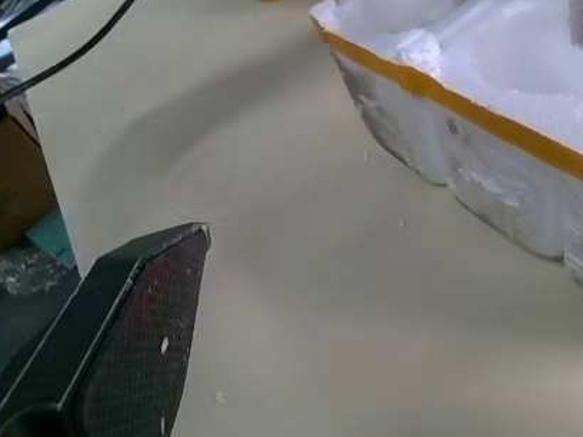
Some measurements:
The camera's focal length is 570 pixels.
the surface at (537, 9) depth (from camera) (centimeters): 26.5
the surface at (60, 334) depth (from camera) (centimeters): 6.6
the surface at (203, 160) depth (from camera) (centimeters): 44.1
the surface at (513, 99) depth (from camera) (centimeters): 21.9
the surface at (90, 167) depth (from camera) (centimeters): 49.8
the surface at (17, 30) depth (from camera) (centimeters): 75.1
